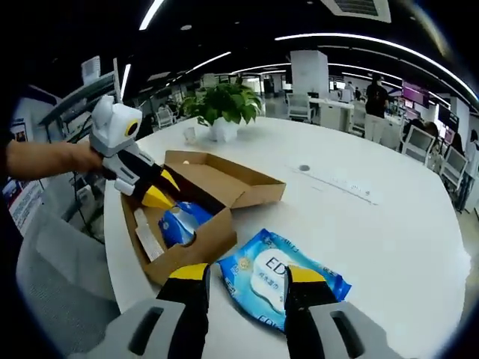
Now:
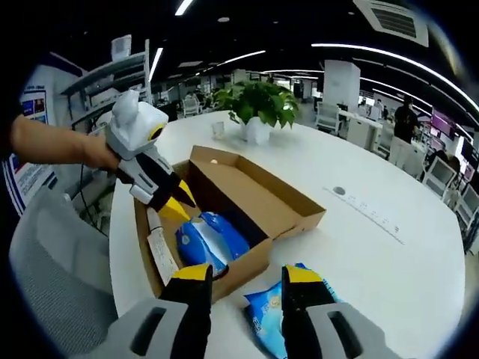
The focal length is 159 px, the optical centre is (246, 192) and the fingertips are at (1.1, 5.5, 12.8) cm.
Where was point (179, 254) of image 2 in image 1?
[164, 239]
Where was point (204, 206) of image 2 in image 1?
[180, 197]
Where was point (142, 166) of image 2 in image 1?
[123, 161]
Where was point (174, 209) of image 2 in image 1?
[155, 195]
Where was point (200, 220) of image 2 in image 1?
[176, 209]
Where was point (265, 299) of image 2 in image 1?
[233, 260]
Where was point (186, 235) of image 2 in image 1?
[166, 221]
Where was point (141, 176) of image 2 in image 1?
[122, 170]
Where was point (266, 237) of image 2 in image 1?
[224, 207]
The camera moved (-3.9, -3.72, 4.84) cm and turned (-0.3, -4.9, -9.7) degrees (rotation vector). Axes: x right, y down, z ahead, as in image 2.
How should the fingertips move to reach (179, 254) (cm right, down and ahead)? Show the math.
In image 1: (164, 239)
Lens distortion: too large to triangulate
Depth by eye ≈ 24.8 cm
Right of the camera ≈ -11.7 cm
Down from the camera ≈ 11.0 cm
Offset = (right, down, depth) - fingertips = (-11.7, 11.0, 24.8) - (1.1, 5.5, 12.8) = (-12.8, 5.5, 12.0) cm
Between the fingers? no
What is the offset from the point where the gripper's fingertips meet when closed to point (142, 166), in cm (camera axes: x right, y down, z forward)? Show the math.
In image 1: (123, 161)
Lens distortion: too large to triangulate
Depth by eye ≈ 18.6 cm
Right of the camera ≈ -14.5 cm
Down from the camera ≈ -3.6 cm
Offset = (right, down, depth) - fingertips = (-14.5, -3.6, 18.6) - (1.1, 5.5, 12.8) = (-15.6, -9.1, 5.8) cm
Between the fingers? no
